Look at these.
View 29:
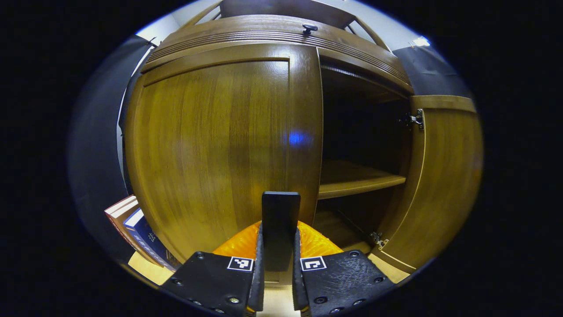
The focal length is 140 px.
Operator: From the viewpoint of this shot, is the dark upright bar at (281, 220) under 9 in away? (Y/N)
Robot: Y
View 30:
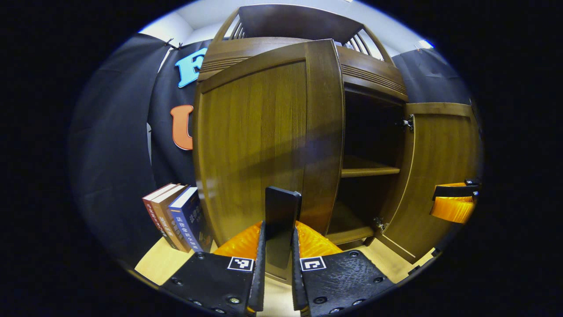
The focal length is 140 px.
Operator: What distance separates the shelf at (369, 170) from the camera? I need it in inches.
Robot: 11.4
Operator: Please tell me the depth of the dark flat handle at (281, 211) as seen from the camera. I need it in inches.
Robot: 4.3
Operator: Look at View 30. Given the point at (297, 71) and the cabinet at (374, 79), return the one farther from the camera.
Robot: cabinet at (374, 79)
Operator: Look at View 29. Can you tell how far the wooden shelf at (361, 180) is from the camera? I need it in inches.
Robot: 9.1
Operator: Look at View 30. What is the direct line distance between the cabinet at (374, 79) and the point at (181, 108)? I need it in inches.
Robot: 33.7
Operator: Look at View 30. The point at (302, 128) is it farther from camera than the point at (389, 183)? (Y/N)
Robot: N
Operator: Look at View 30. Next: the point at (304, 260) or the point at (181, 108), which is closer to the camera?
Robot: point at (304, 260)
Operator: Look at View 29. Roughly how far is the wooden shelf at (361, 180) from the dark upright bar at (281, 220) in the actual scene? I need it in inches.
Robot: 7.7
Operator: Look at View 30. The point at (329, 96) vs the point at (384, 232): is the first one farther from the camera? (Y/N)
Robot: N
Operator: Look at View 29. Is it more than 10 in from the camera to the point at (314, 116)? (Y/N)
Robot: N
